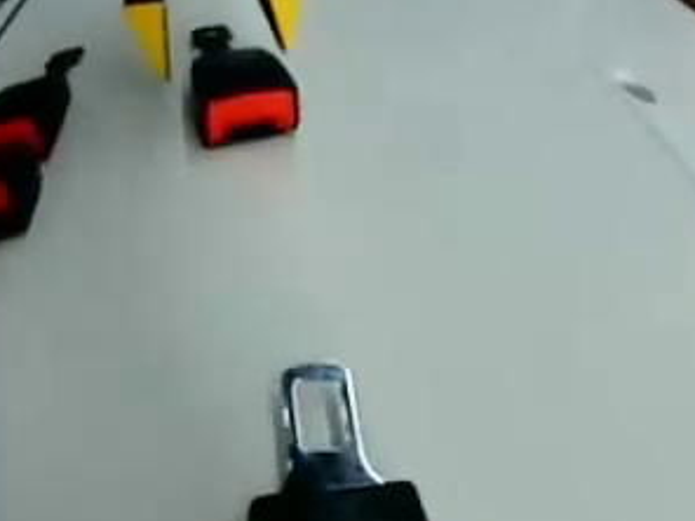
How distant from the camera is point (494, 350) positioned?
18.3cm

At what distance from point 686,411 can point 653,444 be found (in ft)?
0.09

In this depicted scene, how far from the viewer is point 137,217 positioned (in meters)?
0.21

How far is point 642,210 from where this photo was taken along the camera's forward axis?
0.26 meters

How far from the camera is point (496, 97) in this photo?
1.019 feet

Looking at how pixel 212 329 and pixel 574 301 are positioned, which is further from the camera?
pixel 574 301

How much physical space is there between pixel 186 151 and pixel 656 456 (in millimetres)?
257

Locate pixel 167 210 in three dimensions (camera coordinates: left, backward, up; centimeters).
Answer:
(8.0, -21.4, 2.5)

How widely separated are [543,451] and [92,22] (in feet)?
1.50

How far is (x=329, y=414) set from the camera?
0.16m

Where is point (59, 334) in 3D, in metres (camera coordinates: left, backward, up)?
(0.111, -0.168, -0.025)

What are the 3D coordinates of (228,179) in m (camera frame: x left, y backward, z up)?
(0.055, -0.230, 0.039)

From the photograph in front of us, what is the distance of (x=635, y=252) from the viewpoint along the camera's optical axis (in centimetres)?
23.1

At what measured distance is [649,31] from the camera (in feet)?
1.76

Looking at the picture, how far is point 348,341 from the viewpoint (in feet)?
0.59

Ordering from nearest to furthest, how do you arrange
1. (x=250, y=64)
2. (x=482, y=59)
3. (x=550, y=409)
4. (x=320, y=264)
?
(x=550, y=409) → (x=320, y=264) → (x=250, y=64) → (x=482, y=59)

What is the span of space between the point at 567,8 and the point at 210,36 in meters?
0.43

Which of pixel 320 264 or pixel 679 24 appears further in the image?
pixel 679 24

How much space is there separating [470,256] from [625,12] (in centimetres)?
61.7

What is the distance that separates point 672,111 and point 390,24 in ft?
0.85

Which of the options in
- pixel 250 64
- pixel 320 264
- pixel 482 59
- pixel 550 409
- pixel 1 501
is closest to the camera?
pixel 1 501

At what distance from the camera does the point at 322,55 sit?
0.32 meters

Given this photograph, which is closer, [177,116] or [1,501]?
[1,501]
